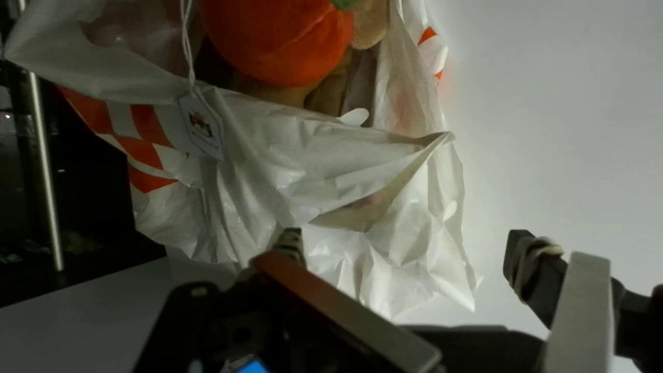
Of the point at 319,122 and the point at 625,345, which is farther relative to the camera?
the point at 319,122

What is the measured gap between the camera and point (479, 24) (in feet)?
0.762

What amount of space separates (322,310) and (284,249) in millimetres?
46

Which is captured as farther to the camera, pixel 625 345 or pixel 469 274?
pixel 469 274

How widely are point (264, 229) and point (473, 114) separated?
0.510 ft

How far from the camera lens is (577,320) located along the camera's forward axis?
8.9 cm

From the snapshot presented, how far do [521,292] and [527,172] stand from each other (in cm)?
10.7

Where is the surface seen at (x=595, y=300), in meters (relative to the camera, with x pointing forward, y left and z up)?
(0.098, -0.068, -0.029)

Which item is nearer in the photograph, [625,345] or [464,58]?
[625,345]

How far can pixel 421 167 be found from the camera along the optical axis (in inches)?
8.49

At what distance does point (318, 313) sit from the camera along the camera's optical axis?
90mm

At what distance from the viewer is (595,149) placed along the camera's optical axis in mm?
207

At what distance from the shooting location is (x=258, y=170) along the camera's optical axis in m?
0.224

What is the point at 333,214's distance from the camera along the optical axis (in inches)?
9.50

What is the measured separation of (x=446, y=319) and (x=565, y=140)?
14.9 cm

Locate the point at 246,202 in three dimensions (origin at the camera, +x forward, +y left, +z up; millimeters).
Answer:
(249, 56, -9)

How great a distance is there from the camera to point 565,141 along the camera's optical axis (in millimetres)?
215
